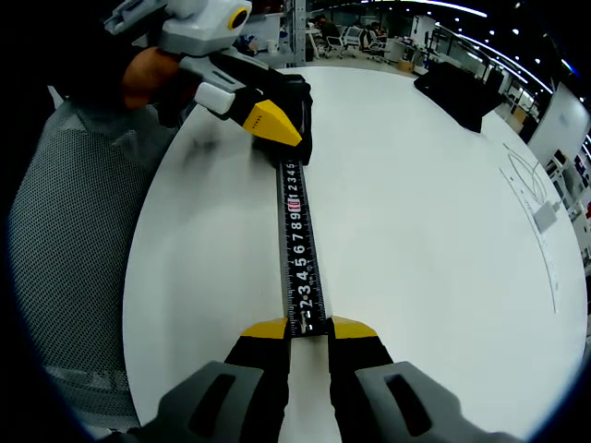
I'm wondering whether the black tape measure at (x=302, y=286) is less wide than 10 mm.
Nope.
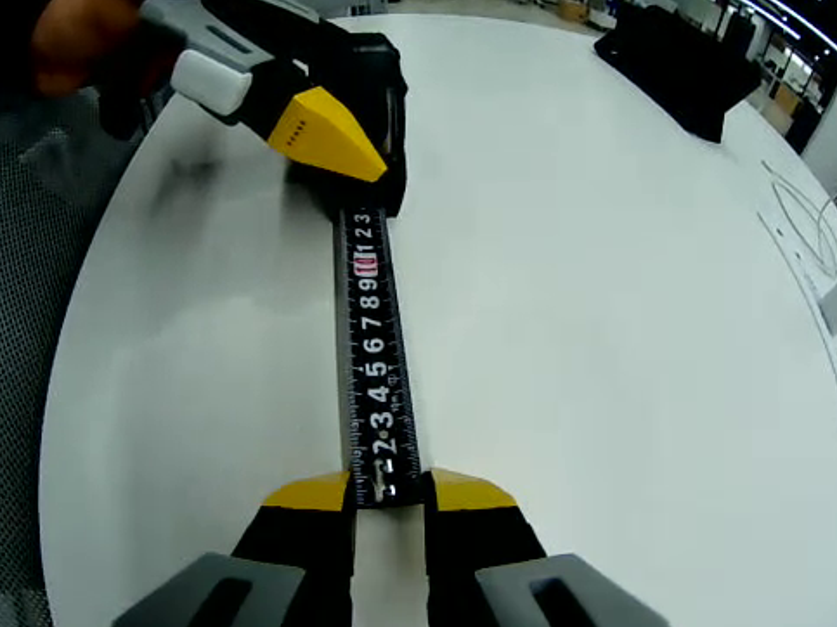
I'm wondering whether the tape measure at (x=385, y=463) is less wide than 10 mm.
Nope.
